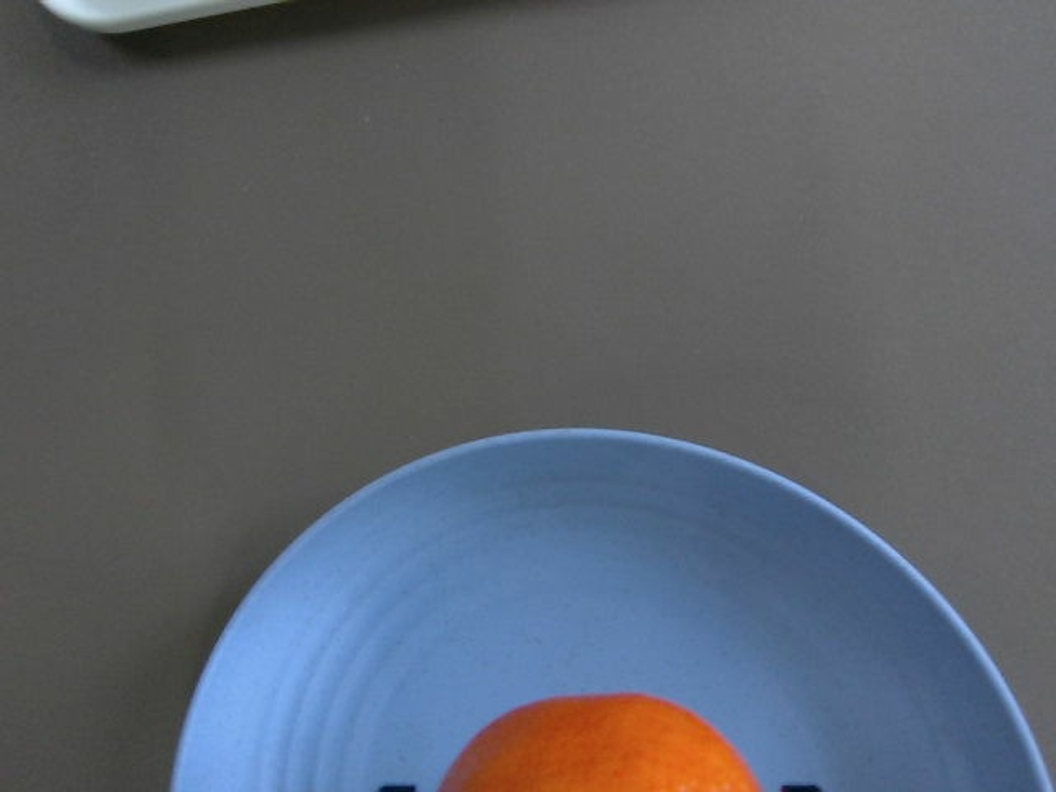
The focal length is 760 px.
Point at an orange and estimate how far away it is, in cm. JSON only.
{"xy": [601, 746], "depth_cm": 15.8}
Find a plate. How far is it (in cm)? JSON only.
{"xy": [561, 560], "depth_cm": 22.0}
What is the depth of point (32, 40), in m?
0.264
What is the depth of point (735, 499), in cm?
20.1
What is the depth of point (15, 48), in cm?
26.5
